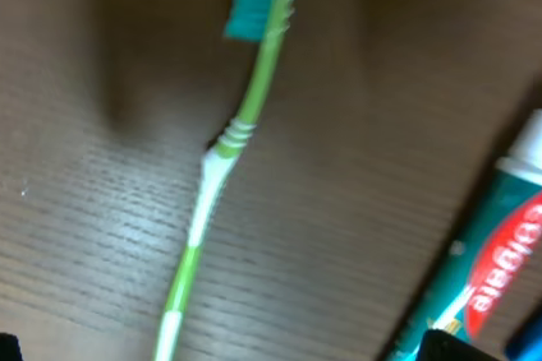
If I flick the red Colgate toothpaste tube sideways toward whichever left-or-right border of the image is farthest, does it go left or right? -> Left
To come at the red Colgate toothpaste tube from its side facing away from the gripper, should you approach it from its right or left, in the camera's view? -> Right
